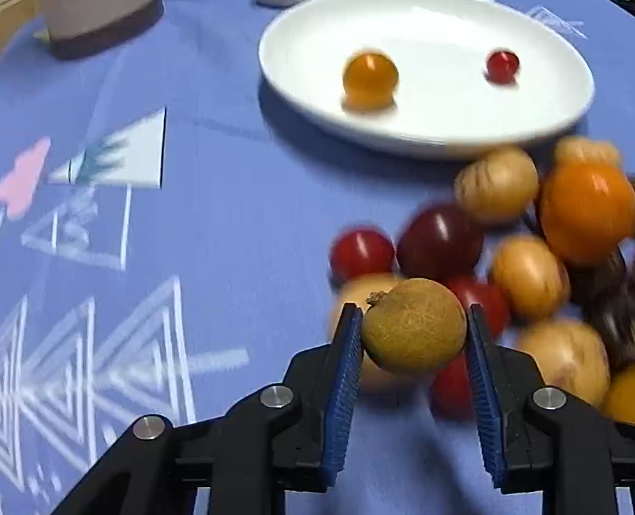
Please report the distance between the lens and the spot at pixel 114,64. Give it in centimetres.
Roughly 38.0 centimetres.

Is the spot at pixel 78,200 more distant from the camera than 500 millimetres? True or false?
false

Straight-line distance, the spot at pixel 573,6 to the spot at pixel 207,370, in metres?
~0.585 metres

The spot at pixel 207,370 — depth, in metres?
The spot at pixel 207,370 sits about 0.187 metres away.

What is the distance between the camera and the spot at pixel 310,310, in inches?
7.9 inches.

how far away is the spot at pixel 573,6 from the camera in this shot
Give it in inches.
Looks like 16.5 inches.

